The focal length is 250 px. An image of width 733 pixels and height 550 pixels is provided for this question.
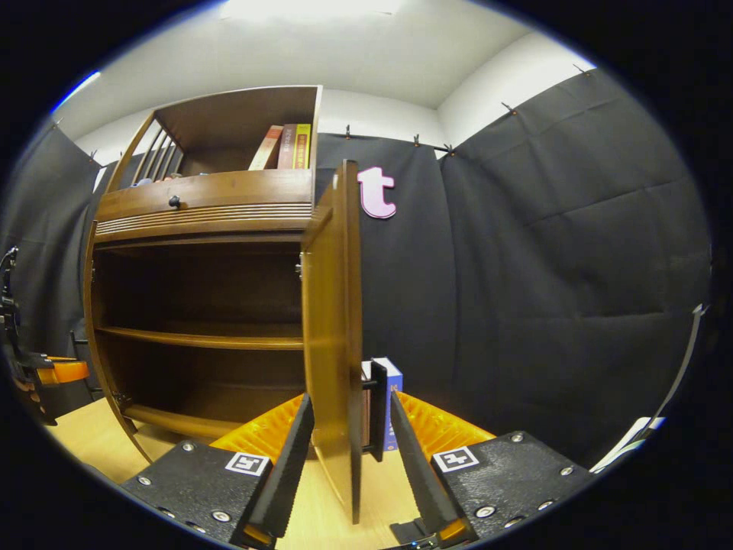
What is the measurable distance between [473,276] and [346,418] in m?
0.944

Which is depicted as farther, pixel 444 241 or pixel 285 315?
pixel 444 241

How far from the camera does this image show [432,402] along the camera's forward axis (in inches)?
37.25

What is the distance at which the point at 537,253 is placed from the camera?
0.689 metres

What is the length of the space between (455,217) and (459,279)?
336 mm

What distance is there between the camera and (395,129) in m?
1.764

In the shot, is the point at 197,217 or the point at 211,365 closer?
the point at 197,217

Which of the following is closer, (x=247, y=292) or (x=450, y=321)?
(x=247, y=292)

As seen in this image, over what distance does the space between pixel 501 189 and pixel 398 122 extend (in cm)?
152.2

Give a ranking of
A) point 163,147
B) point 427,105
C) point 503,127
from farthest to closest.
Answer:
point 427,105 → point 503,127 → point 163,147

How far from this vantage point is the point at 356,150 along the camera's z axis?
1.075 metres

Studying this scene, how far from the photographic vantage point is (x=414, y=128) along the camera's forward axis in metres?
1.810

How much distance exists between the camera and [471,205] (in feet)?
3.273

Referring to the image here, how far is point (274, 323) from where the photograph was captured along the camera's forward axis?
28.40 inches

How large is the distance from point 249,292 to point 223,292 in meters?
0.095

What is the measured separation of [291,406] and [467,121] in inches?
91.89

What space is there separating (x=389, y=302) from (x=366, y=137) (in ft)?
3.208

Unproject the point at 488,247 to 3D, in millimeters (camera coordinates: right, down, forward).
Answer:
(501, -126, 906)

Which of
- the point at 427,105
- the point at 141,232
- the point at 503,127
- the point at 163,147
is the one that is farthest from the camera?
the point at 427,105

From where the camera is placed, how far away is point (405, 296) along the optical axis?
100.2cm

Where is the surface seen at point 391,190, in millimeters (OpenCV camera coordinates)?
(122, -443, 1067)

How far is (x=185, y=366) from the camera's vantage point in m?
0.647

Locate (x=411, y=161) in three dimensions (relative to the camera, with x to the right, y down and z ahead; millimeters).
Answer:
(245, -666, 1130)
